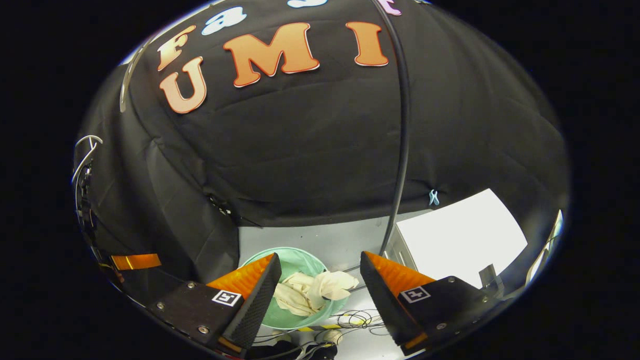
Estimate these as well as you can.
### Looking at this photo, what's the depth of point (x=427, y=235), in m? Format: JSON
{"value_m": 0.434}

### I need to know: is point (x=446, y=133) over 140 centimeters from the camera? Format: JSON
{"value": false}

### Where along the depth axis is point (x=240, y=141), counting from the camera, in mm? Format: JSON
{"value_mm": 724}

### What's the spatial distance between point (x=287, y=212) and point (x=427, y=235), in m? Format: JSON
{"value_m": 0.884}

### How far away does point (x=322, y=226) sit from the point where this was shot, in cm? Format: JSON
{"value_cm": 133.3}

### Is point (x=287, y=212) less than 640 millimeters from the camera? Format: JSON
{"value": false}

